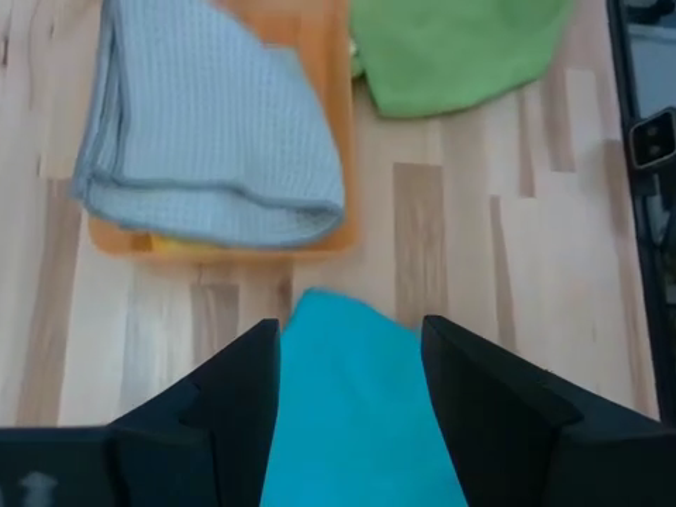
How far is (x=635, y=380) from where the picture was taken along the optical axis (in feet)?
1.35

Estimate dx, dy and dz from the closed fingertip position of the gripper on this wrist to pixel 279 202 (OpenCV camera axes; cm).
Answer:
(-4.7, -5.9, 23.3)

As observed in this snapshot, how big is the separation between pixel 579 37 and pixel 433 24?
6.52 inches

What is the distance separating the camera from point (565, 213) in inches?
17.12

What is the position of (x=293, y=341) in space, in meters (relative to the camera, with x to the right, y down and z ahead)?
(-0.035, 0.069, 0.358)

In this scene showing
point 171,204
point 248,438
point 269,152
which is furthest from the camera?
point 269,152

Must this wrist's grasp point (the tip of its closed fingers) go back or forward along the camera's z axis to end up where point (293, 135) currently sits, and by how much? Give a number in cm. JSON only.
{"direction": "forward", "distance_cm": 23.1}

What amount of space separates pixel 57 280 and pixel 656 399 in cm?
51.5

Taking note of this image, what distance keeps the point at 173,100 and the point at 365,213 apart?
0.18 metres

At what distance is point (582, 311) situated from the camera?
1.368 ft

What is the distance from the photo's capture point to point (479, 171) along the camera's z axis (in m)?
0.43

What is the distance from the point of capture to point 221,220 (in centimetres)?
32.6

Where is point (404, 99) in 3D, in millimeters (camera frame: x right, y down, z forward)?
(59, -138, 413)

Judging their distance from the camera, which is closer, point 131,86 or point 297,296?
point 131,86

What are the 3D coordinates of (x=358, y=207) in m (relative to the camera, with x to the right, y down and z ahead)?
(0.017, -0.040, 0.400)

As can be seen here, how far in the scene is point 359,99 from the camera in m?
0.42

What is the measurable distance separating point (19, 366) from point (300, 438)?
0.22 meters

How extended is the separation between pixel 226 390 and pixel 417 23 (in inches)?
17.28

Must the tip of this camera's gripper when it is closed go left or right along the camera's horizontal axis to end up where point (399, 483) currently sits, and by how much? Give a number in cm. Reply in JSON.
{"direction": "right", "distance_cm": 4.4}

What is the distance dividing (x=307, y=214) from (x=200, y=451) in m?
0.30

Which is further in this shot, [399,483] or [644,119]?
[644,119]

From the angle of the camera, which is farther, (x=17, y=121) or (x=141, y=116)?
(x=17, y=121)

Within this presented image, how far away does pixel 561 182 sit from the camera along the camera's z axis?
0.44 meters

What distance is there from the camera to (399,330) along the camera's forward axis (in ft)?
1.23

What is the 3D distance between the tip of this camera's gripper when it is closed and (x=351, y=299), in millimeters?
264

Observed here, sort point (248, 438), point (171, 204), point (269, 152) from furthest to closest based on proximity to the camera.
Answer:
point (269, 152), point (171, 204), point (248, 438)

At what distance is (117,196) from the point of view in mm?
308
